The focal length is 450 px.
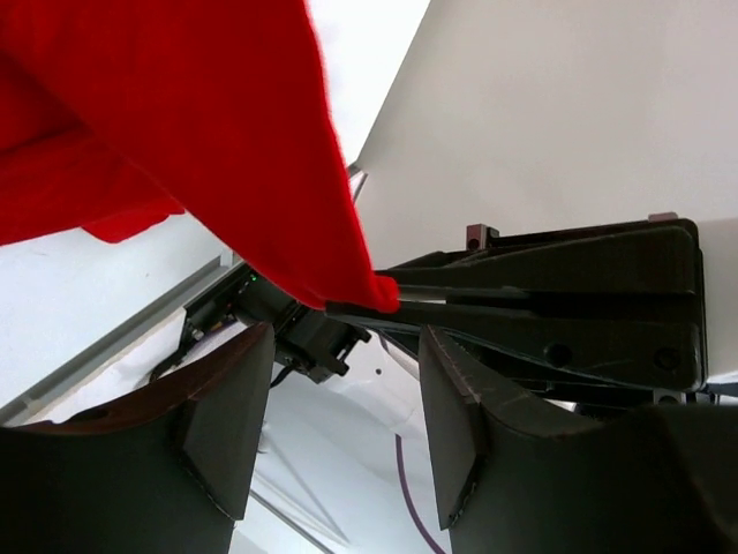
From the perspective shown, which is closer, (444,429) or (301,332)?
(444,429)

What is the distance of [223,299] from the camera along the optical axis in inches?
18.73

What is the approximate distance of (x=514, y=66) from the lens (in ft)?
1.720

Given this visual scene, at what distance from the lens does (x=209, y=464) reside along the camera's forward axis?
0.297ft

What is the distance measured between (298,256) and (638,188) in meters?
0.523

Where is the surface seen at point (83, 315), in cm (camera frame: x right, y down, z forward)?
(-17.9, 2.2, 29.0)

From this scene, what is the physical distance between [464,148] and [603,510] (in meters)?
0.603

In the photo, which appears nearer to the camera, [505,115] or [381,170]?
[505,115]

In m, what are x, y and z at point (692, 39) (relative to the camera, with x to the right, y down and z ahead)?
(0.329, -0.239, 0.444)

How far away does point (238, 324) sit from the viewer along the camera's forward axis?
54.5cm

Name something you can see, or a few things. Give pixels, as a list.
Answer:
- red cloth [173, 117]

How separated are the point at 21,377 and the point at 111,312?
6.5 cm

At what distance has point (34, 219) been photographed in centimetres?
17.0

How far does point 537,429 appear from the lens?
0.064 meters

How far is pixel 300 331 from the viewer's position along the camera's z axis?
1.517 feet

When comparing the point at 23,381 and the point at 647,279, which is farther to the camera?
the point at 23,381

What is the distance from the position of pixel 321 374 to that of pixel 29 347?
26.3 centimetres

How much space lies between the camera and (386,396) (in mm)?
472
